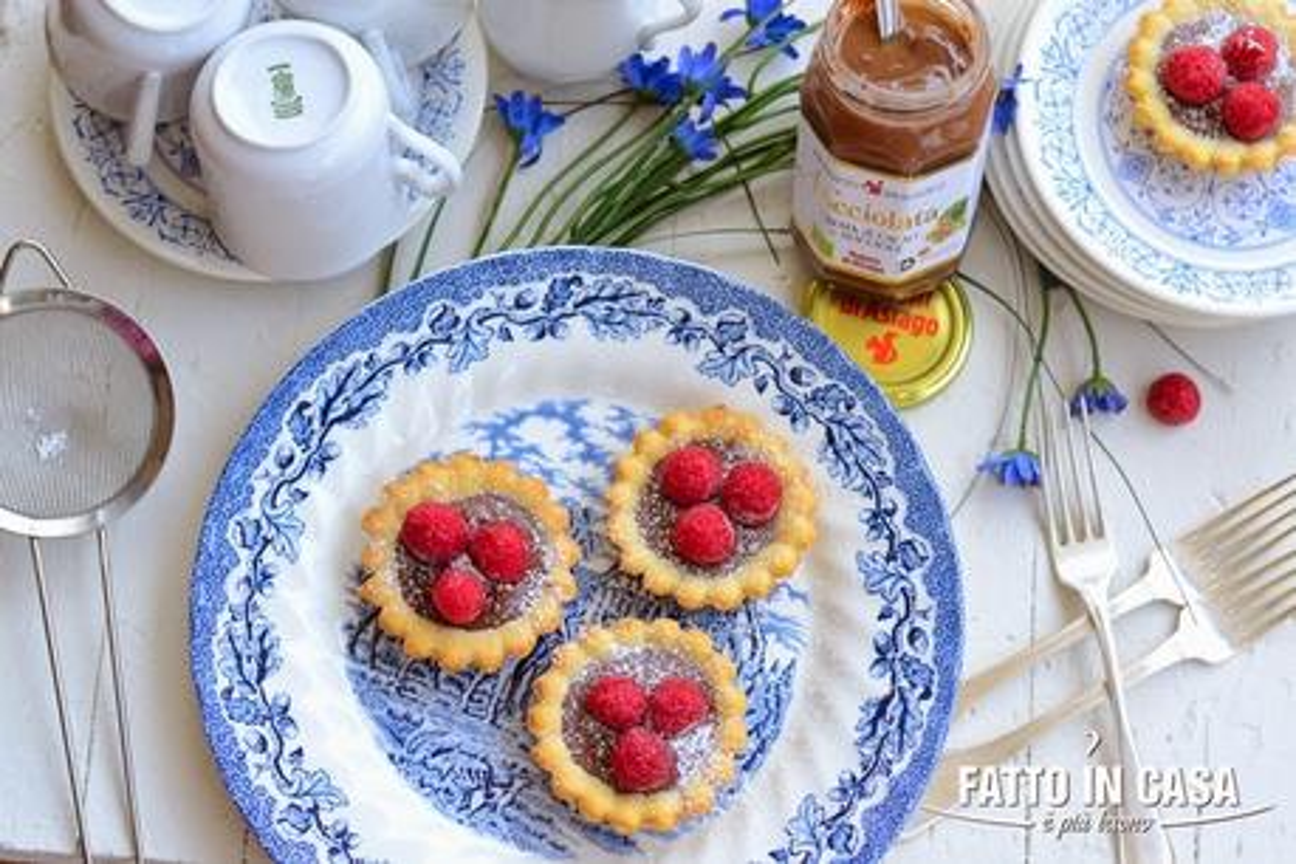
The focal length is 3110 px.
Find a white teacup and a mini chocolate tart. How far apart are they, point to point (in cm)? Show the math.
White teacup: at (309, 151), depth ~ 103.4 cm
Mini chocolate tart: at (467, 563), depth ~ 105.8 cm
Difference across the image ~ 14.7 cm
Depth difference = 105.8 - 103.4 = 2.4 cm
Straight-line distance = sqrt(difference across the image**2 + depth difference**2) = sqrt(14.7**2 + 2.4**2) = 14.9 cm
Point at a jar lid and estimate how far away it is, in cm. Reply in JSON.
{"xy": [899, 337], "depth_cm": 111.1}
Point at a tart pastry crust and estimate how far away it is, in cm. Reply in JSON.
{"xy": [594, 786], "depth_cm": 103.0}
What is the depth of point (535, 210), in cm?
112.6
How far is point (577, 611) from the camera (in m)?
1.08
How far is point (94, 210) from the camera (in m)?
1.13
